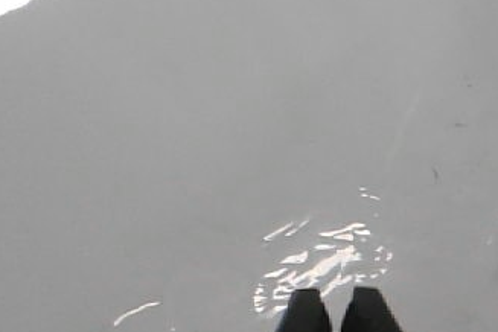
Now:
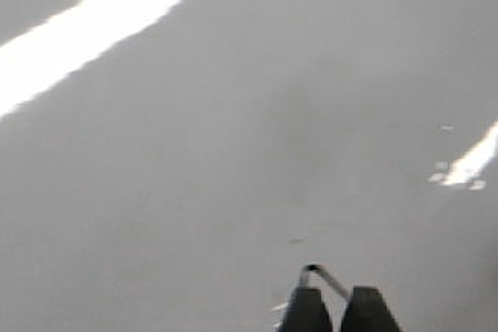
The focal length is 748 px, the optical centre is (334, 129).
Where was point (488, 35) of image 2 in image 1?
out of view
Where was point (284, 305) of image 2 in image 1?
[435, 184]
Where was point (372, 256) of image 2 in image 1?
out of view
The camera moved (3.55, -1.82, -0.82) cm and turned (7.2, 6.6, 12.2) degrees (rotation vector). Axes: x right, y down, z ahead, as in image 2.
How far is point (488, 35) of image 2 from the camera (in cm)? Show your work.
In image 1: out of view, so can't triangulate
Depth by eye ~ 41.9 cm
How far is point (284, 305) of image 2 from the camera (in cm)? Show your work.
In image 1: (435, 184)
Lens distortion: small
Without the rotation = (435, 184) rotated by (-7.2, -6.6, -12.2) degrees = (369, 265)
Shift in x = 369 - 284 = 85 px
Pixels from centre = 369 - 334 = 35 px
Depth = (focal length * move right - pixels from centre * move ahead) / shift = (748 * 3.55 - 35 * (-0.82)) / 85 = (2655.4 - (-28.7)) / 85 = 2684.1 / 85 = 31.6 cm
